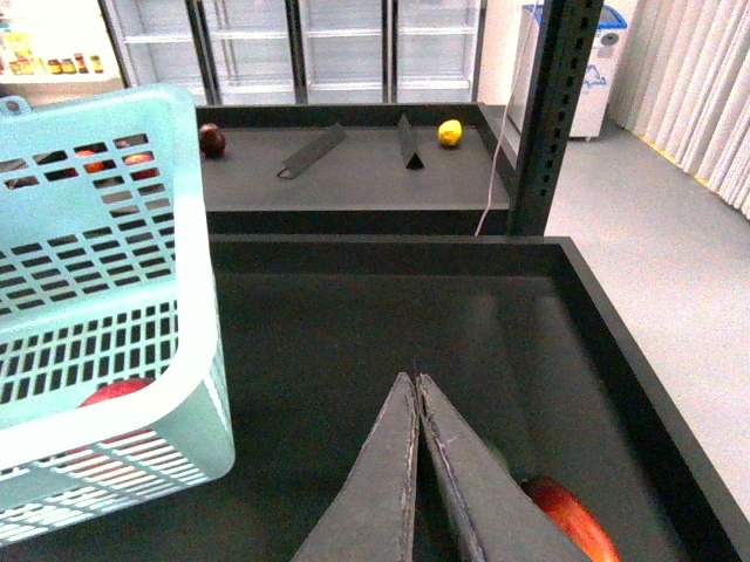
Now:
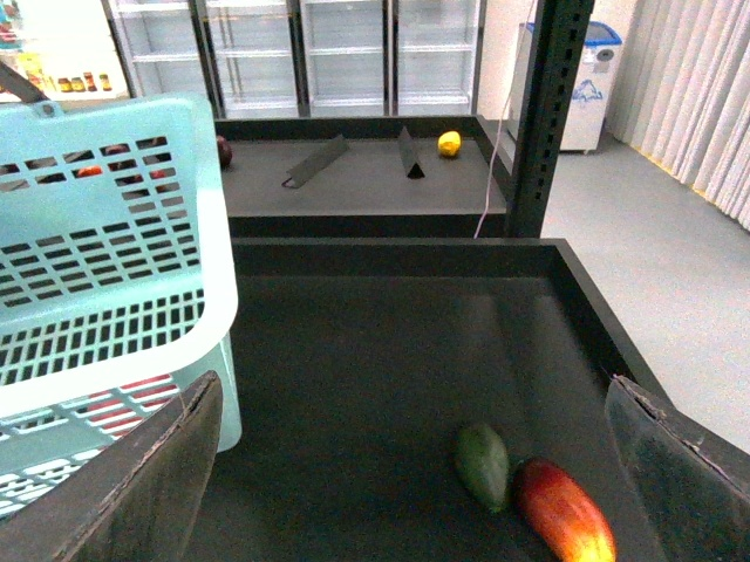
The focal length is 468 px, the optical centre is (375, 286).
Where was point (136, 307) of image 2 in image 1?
[124, 316]
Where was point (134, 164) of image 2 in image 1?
[113, 165]
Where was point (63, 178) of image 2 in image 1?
[36, 181]
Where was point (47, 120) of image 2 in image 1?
[13, 117]
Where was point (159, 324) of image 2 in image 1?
[148, 336]
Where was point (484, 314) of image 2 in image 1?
[485, 315]
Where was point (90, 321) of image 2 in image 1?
[75, 332]
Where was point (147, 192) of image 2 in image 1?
[129, 194]
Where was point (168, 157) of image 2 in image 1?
[150, 156]
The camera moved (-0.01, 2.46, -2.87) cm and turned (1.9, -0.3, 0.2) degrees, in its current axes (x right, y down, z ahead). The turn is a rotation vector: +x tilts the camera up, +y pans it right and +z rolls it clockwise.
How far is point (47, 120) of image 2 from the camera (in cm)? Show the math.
In image 1: (13, 117)
Lens distortion: small
Corrected for the turn = (13, 117) rotated by (-1.9, 0.3, -0.2) degrees = (20, 136)
Disparity in x = 20 − 47 = -27 px
Pixels from centre = 20 − 375 = -355 px
Depth = (focal length × move right − pixels from centre × move ahead) / disparity = (468 × (-0.01) − (-355) × (-2.87)) / (-27) = (-4.68 − 1018.85) / (-27) = -1023.53 / (-27) = 37.9 cm
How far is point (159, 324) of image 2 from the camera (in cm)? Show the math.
In image 1: (148, 336)
Lens distortion: small
Corrected for the turn = (148, 336) rotated by (-1.9, 0.3, -0.2) degrees = (150, 352)
Disparity in y = 352 − 324 = 28 px
Pixels from centre = 352 − 286 = 66 px
Depth = (focal length × move down − pixels from centre × move ahead) / disparity = (468 × 2.46 − 66 × (-2.87)) / 28 = (1151.28 − (-189.42)) / 28 = 1340.7 / 28 = 47.9 cm
